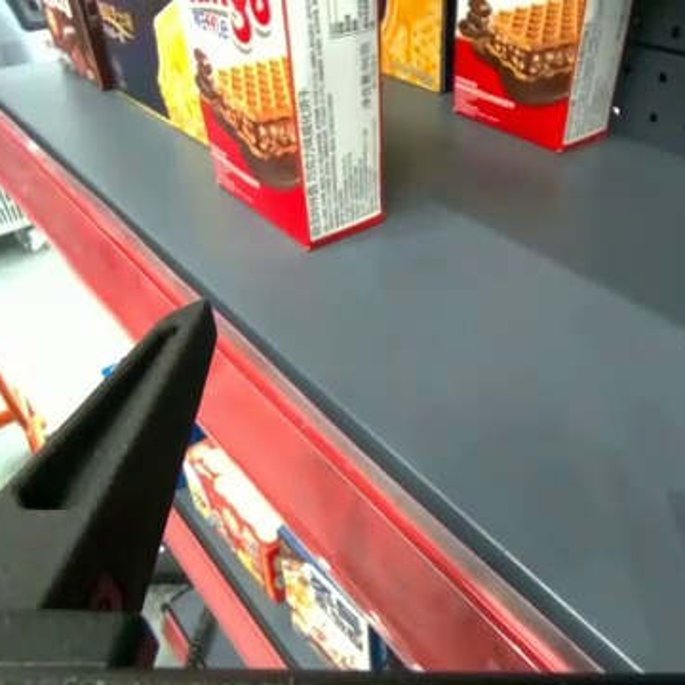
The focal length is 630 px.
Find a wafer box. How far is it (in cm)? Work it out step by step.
Location: (537, 46)
Edge pixels: (455, 76), (615, 76)
Apparent span = 615 − 455 = 160 px
Physical span ≈ 10.4 cm
Depth = focal length × physical span ÷ apparent span = 630 × 10.4 ÷ 160 = 41.0 cm
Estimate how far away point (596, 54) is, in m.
0.37
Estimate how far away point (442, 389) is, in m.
0.23
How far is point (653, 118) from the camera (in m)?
0.40
